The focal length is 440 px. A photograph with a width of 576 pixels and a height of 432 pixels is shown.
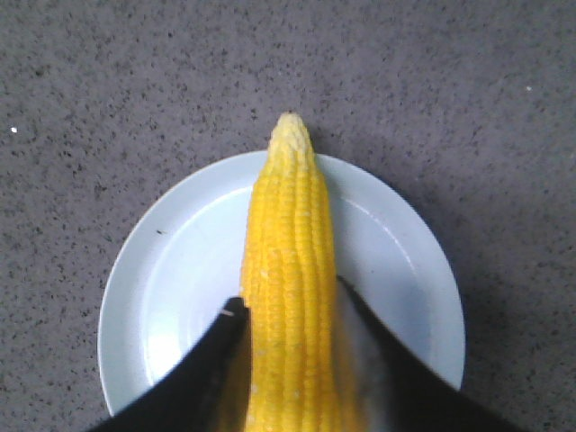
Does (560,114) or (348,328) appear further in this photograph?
(560,114)

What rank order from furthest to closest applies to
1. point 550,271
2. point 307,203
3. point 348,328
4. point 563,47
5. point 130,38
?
1. point 130,38
2. point 563,47
3. point 550,271
4. point 307,203
5. point 348,328

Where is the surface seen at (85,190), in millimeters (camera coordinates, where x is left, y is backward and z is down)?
(122, -272, -9)

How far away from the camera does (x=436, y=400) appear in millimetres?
68

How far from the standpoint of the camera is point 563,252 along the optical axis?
23.3cm

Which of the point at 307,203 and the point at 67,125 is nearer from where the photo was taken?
the point at 307,203

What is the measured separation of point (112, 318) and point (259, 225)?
3.75 inches

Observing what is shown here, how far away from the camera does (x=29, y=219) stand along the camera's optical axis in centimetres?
27.1

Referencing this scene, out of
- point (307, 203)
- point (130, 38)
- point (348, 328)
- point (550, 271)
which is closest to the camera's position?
point (348, 328)

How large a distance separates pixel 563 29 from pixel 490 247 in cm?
14.0

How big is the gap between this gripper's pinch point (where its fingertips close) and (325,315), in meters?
0.083

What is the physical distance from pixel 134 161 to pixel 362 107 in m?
0.142

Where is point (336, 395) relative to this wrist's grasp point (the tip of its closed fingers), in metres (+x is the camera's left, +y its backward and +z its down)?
(-0.019, -0.072, 0.048)

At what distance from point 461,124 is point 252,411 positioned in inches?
7.40

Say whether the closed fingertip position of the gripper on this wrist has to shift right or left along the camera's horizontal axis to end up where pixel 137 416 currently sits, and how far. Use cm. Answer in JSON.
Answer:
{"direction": "left", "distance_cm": 2.5}

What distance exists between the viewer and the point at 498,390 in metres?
0.221

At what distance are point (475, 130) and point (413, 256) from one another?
86mm

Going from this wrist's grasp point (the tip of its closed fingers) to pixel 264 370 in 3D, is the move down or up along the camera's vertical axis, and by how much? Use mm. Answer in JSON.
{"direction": "down", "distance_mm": 37}

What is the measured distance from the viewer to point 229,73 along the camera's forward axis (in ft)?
0.918

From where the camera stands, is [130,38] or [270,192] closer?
[270,192]

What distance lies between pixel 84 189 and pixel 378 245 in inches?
7.03

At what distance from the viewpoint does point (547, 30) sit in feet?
0.864

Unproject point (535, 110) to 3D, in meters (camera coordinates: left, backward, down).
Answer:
(-0.142, -0.253, -0.054)

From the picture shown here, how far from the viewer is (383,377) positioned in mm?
75

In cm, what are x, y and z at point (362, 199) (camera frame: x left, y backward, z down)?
(-4.1, -23.7, -0.3)

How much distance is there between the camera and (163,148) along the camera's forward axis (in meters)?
0.273

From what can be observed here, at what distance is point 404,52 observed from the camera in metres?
0.270
